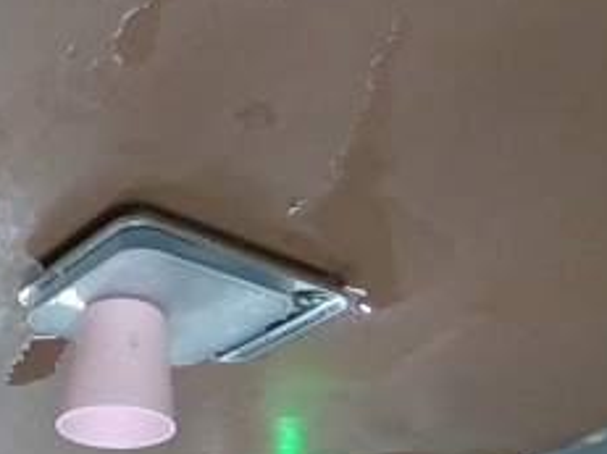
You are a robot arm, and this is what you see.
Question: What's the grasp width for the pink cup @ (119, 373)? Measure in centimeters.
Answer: 6.6

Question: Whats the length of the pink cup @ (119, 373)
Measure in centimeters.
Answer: 9.9

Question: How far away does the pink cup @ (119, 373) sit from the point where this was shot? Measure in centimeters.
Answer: 64.6

